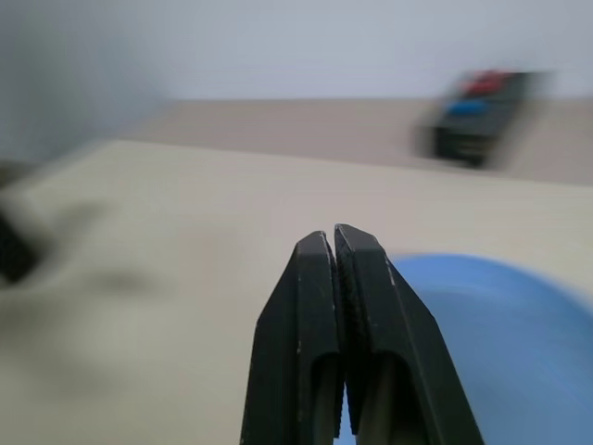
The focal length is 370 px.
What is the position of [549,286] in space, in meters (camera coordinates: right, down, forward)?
(0.161, 0.040, 0.225)

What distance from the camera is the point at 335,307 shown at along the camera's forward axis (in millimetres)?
69

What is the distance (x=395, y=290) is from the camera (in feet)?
0.221

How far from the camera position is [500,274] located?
242 millimetres

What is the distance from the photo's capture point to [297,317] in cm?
6.4

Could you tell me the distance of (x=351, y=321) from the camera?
0.068 m

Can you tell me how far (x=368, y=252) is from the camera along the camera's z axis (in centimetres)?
7.5

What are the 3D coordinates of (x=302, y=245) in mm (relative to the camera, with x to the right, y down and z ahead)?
(2, 5, 83)

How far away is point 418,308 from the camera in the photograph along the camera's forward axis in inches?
2.62

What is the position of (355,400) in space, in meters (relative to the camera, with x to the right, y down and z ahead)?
(0.012, 0.033, 0.067)

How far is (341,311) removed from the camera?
0.236ft

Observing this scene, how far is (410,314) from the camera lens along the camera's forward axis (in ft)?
0.213
